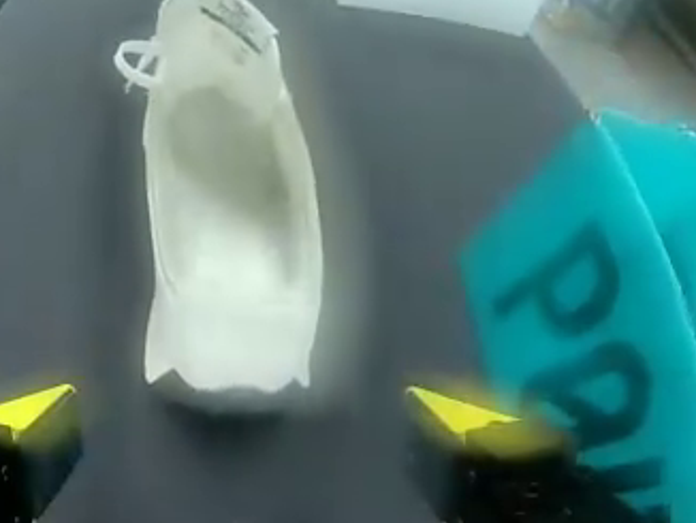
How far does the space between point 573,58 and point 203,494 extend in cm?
296.7

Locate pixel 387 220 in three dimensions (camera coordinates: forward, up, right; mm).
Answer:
(328, 29, 29)

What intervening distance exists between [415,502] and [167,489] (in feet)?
0.47

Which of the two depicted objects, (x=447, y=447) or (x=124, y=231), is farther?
(x=124, y=231)

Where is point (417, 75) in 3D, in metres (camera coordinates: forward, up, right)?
(0.427, 0.184, 0.077)

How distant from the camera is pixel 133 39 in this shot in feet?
1.14

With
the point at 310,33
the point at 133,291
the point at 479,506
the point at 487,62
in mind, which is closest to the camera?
the point at 479,506

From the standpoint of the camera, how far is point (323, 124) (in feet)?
1.17

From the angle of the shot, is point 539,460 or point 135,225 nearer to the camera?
point 539,460

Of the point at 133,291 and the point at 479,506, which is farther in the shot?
the point at 133,291

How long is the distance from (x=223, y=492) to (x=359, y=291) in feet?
0.49

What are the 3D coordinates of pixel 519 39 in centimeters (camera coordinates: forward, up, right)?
(55.5, 30.2, 26.1)

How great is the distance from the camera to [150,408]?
0.729 feet

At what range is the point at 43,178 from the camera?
260 millimetres

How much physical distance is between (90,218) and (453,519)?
0.27 m

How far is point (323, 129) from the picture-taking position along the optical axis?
35.3 cm

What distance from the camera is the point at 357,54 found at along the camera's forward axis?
418 millimetres

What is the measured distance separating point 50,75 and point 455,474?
1.329 ft

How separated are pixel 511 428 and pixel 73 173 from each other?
0.30 metres

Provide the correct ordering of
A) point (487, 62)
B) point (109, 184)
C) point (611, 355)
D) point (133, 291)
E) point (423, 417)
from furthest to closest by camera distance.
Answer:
point (487, 62)
point (109, 184)
point (133, 291)
point (611, 355)
point (423, 417)

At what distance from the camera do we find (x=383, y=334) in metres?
0.29

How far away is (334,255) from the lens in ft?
0.99

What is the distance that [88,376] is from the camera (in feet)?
0.71
